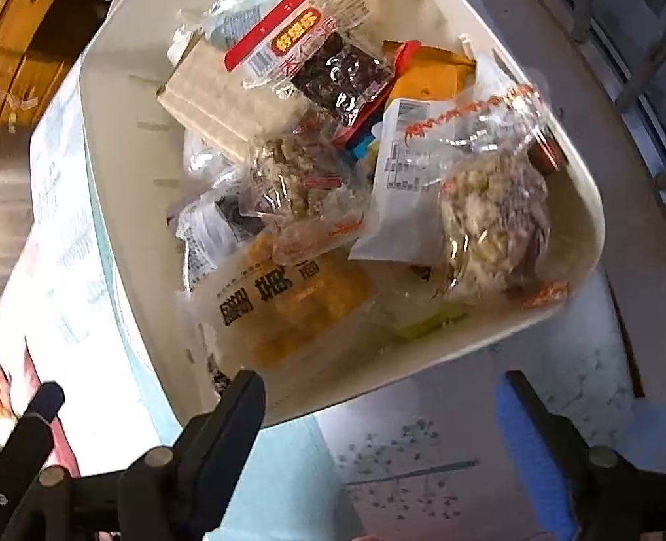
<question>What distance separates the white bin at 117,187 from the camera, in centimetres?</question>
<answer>About 25.0 cm.</answer>
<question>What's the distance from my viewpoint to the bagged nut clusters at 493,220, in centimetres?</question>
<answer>About 12.4 cm.</answer>
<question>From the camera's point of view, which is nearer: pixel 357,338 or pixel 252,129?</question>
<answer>Pixel 357,338.</answer>
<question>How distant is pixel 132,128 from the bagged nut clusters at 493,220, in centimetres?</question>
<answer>About 28.4 cm.</answer>
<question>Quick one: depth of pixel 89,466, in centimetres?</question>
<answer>About 52.1 cm.</answer>
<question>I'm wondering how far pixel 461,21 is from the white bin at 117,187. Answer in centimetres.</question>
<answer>About 23.8 cm.</answer>
